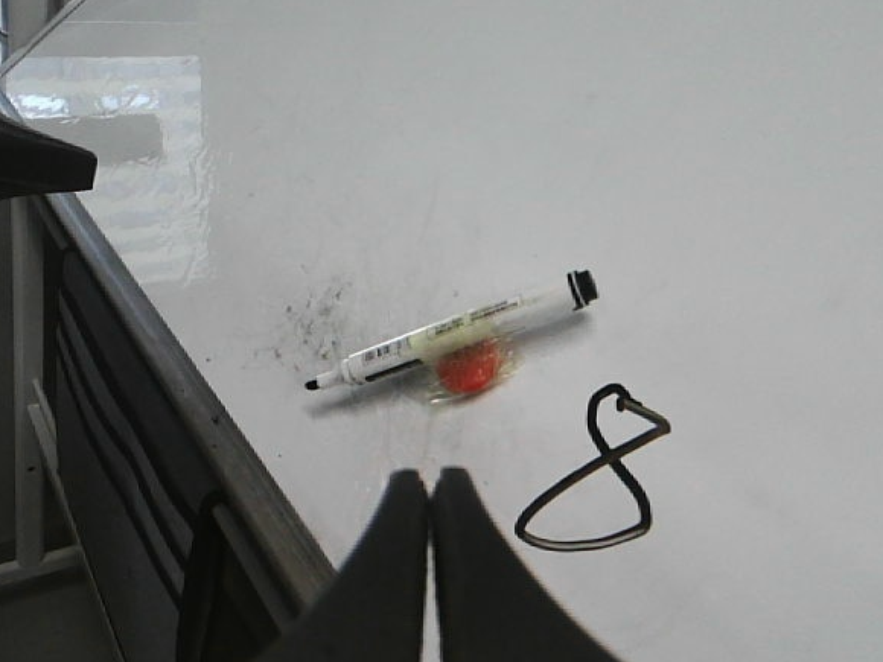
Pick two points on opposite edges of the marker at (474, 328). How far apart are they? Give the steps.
Actual size ≈ 13.6 cm
Edges: (311, 389), (594, 285)
Size in pixels = √((594 - 311)² + (389 - 285)²) = 302 px
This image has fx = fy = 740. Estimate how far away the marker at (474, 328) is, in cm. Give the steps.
Distance = focal length · actual size / size in pixels = 740 · 13.6 / 302 = 33.3 cm
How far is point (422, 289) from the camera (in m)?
0.367
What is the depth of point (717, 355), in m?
0.276
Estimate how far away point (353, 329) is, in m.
0.374
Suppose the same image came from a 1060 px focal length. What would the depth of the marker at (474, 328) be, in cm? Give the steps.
Distance = focal length · actual size / size in pixels = 1060 · 13.6 / 302 = 47.7 cm
